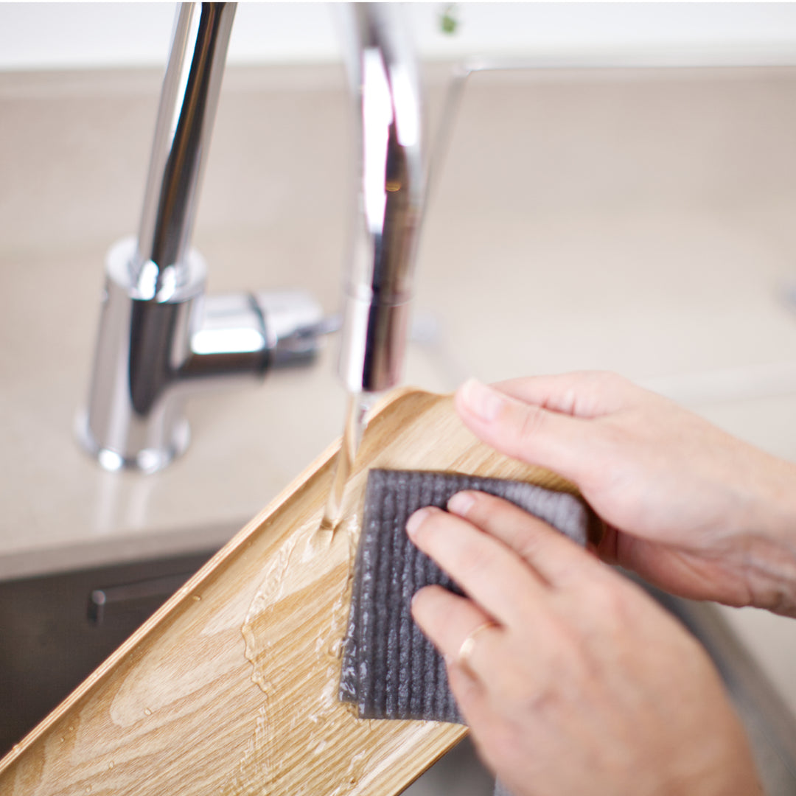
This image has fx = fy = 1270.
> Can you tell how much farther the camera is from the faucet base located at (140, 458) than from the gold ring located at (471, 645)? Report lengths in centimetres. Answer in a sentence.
The difference in camera distance, the faucet base located at (140, 458) minus the gold ring located at (471, 645), is 13.6 centimetres.
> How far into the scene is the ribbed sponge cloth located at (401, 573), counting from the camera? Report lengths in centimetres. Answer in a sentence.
From the viewpoint of this photo, the ribbed sponge cloth located at (401, 573) is 51.0 centimetres away.
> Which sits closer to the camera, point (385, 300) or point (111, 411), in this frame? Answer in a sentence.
When point (385, 300) and point (111, 411) are compared by distance to the camera, the closer is point (385, 300).
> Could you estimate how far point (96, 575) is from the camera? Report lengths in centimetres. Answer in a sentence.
Point (96, 575) sits 58.4 centimetres from the camera.
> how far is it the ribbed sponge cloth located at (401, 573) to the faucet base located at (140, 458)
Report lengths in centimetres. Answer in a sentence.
The straight-line distance between the ribbed sponge cloth located at (401, 573) and the faucet base located at (140, 458) is 16.4 centimetres.
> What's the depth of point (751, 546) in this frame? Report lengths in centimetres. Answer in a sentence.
Point (751, 546) lies at roughly 54.2 centimetres from the camera.
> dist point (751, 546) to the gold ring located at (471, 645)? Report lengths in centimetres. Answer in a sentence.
Point (751, 546) and the gold ring located at (471, 645) sit about 14.5 centimetres from each other.
